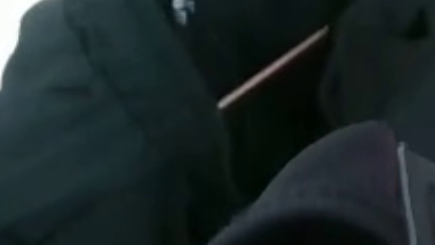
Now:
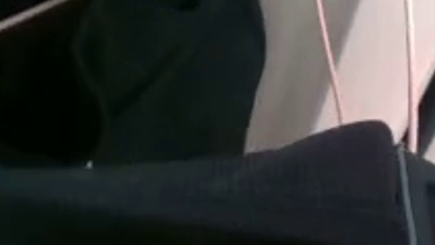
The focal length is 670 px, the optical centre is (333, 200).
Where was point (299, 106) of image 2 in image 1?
out of view
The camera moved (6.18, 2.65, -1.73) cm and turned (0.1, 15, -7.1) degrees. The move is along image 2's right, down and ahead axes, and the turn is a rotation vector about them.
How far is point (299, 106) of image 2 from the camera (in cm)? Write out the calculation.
Match in image 1: out of view, so can't triangulate
Depth by eye ≈ 77.4 cm
